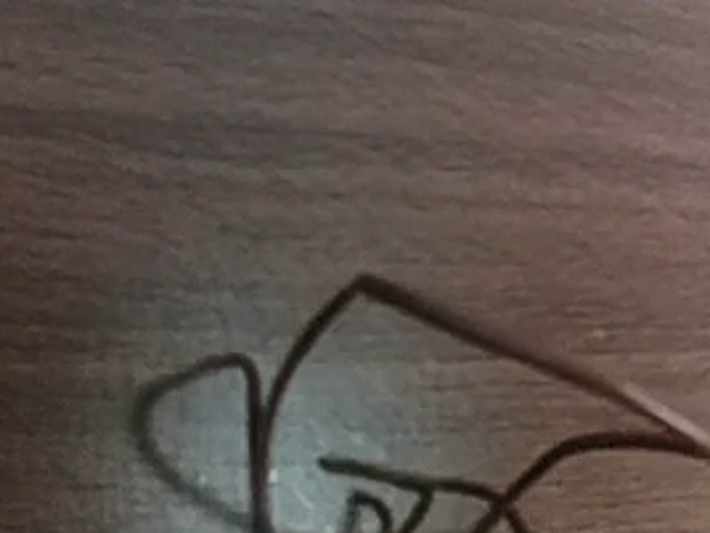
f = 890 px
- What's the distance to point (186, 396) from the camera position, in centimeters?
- 11.4 cm
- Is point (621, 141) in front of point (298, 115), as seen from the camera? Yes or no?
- no
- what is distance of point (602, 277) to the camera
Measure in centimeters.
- 14.4 cm
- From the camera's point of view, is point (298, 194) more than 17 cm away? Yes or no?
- no
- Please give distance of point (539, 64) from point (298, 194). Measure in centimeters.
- 5.5 cm
